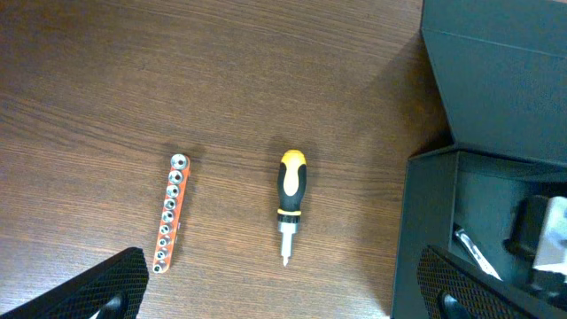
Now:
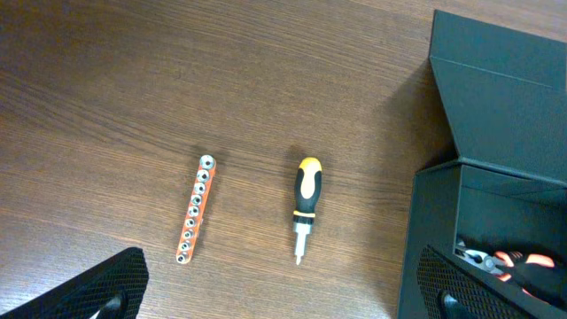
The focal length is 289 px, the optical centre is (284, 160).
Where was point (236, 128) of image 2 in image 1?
[211, 121]
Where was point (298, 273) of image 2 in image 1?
[285, 274]
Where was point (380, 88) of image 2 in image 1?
[368, 67]
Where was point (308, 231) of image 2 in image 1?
[294, 230]
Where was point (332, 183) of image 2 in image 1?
[319, 176]
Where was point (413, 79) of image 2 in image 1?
[403, 54]
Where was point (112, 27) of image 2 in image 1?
[62, 13]
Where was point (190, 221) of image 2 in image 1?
[165, 228]
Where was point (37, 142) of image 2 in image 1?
out of view
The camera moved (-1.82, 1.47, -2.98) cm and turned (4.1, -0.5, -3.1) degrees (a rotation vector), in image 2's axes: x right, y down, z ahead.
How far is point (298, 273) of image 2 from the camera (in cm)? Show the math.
In image 1: (285, 274)
Lens distortion: small
With the camera's turn undone = (285, 274) rotated by (-4.1, 0.5, 3.1) degrees = (281, 299)
Parallax in y = 299 − 273 = 26 px
Pixels from centre = 299 − 160 = 139 px
Depth = (focal length × move down − pixels from centre × move ahead) ÷ parallax = (289 × 1.47 − 139 × (-2.98)) ÷ 26 = (424.83 − (-414.22)) ÷ 26 = 839.05 ÷ 26 = 32.3 cm
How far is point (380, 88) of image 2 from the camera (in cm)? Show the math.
In image 1: (368, 67)
Lens distortion: small
With the camera's turn undone = (368, 67) rotated by (-4.1, 0.5, 3.1) degrees = (373, 94)
Parallax in x = 373 − 380 = -7 px, too small to triangulate
Depth ≈ 38.2 cm
